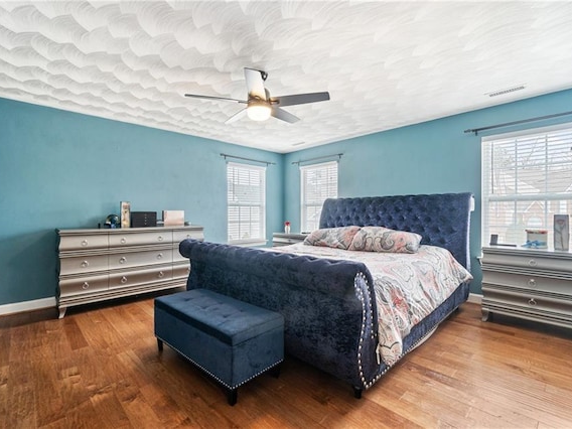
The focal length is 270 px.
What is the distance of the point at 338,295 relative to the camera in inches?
65.7

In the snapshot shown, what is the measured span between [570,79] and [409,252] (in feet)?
7.91

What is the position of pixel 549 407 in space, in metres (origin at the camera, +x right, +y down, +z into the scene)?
(1.64, 1.21, 1.74)

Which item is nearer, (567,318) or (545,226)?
(567,318)

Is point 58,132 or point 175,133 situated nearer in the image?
point 58,132

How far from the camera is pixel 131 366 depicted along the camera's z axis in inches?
85.2

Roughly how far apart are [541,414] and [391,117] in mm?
3524

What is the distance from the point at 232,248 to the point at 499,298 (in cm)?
294

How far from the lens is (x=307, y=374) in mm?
2081

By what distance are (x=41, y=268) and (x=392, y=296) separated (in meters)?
4.17

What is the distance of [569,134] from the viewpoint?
122 inches

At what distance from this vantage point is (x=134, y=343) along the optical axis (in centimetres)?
254

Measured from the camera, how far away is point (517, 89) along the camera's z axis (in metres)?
3.10

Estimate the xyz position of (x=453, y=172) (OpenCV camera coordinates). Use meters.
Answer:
(2.36, -0.59, 3.90)

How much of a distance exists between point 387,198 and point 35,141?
485cm

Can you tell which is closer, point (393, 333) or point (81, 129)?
point (393, 333)

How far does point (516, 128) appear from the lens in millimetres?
3414

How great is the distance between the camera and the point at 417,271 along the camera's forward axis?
2.51 m

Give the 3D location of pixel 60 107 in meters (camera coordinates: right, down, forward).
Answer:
(-2.94, -1.40, 3.51)

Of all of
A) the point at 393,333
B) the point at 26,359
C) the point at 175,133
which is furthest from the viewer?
the point at 175,133

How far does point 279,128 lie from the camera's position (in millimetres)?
4475

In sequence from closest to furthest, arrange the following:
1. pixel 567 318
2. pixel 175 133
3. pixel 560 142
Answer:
1. pixel 567 318
2. pixel 560 142
3. pixel 175 133

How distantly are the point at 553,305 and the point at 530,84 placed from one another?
2318 mm
